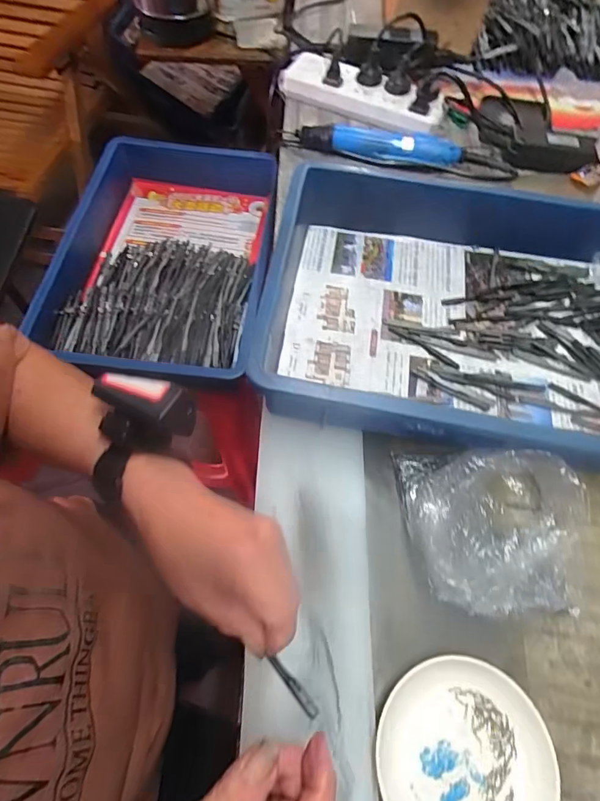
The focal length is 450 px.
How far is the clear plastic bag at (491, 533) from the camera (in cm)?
36.9
